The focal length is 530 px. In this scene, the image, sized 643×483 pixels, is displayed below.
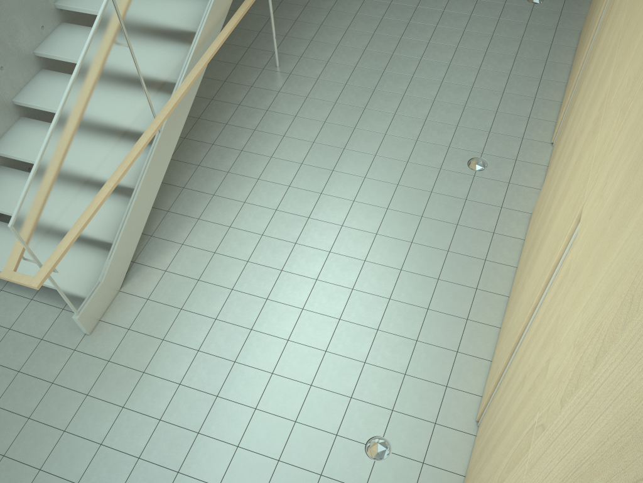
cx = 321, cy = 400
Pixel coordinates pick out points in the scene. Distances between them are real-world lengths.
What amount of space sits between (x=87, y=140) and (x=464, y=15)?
4862 mm

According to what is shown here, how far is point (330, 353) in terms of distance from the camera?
4190 mm

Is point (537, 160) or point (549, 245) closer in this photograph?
point (549, 245)

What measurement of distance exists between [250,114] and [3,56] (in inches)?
87.8

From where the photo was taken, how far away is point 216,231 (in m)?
4.84

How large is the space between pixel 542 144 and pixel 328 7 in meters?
3.29

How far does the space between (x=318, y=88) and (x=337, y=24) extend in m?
1.19

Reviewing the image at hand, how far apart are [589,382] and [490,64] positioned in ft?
19.4

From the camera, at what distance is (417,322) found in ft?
14.1

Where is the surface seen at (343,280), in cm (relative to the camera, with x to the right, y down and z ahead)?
(18, -102, 451)

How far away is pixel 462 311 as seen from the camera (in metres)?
4.31

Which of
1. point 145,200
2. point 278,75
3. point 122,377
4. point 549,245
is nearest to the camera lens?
point 549,245

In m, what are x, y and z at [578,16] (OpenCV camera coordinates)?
(2.92, -4.36, 6.06)

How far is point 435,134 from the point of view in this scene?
5.29 metres

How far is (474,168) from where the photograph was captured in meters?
5.04

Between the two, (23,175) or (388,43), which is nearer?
(23,175)

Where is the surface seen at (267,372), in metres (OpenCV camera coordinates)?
(-0.42, -0.22, 4.14)

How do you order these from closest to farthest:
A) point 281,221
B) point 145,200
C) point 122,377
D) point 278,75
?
point 122,377 < point 145,200 < point 281,221 < point 278,75

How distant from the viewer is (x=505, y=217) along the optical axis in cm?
474

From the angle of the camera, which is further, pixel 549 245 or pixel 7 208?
pixel 7 208

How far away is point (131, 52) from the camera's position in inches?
155

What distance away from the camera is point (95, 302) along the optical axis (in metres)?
4.34

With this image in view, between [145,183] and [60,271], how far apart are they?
115 centimetres
